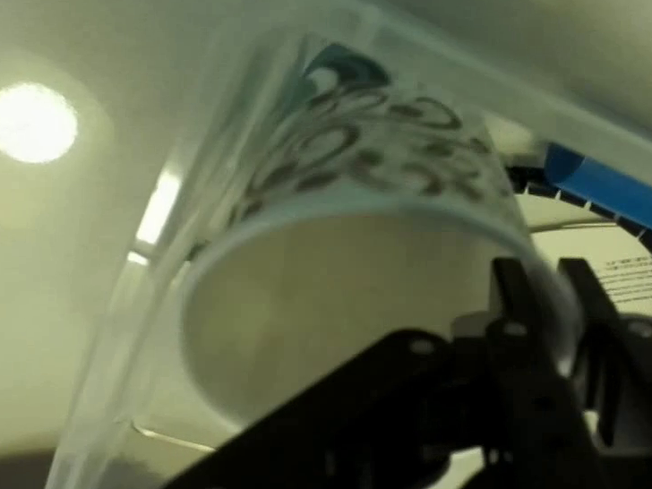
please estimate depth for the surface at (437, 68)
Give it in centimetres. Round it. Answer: 22 centimetres
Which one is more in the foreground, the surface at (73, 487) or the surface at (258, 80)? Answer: The surface at (258, 80)
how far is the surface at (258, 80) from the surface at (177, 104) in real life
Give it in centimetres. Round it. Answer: 3 centimetres
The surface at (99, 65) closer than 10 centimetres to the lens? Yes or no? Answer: No
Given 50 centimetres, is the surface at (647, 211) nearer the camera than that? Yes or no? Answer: Yes
